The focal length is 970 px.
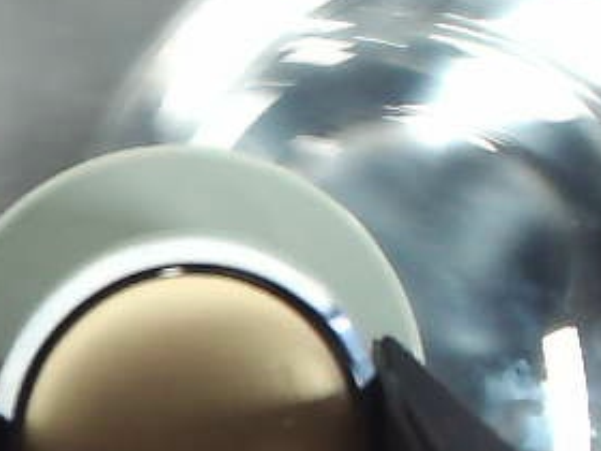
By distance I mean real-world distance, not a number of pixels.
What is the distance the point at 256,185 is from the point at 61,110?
297 mm

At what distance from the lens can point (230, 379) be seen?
104mm

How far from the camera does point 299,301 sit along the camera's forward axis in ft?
0.349

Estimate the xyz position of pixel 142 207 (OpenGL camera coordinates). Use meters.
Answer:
(-0.020, 0.002, -0.123)

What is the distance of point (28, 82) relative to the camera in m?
0.406

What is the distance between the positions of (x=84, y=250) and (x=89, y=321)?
0.020m

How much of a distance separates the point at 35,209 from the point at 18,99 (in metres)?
0.294

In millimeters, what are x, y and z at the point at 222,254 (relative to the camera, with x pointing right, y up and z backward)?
(-8, -3, -106)

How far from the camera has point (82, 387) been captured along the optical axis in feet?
0.336

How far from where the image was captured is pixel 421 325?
343 millimetres

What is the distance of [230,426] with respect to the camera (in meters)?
0.103

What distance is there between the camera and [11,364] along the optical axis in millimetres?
103

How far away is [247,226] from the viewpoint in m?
0.125

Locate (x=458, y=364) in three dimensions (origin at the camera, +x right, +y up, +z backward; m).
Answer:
(0.053, -0.047, -0.344)

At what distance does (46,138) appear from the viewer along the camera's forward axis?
40.6cm
